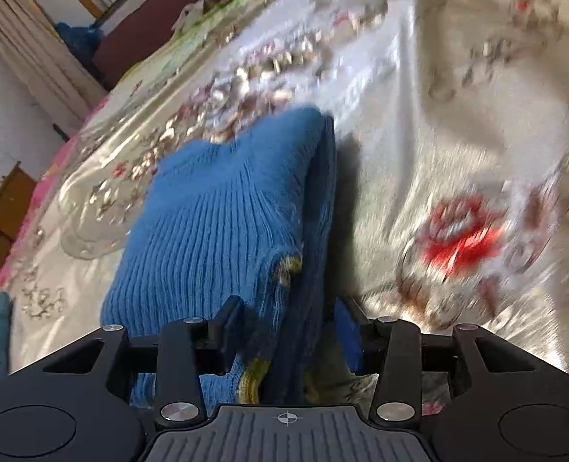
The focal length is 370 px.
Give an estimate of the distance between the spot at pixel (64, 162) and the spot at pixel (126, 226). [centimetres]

78.8

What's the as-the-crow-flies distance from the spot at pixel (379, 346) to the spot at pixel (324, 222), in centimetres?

11.9

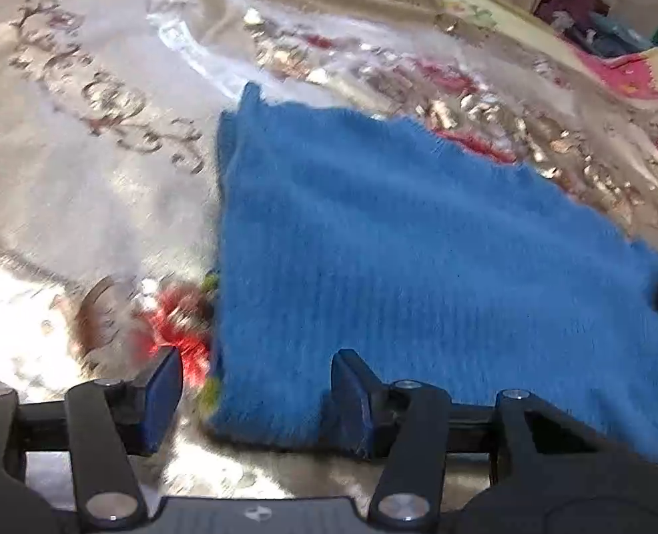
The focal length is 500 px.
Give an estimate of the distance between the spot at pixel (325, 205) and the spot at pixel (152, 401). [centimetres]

15.6

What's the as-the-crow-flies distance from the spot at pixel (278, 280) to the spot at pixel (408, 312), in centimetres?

5.8

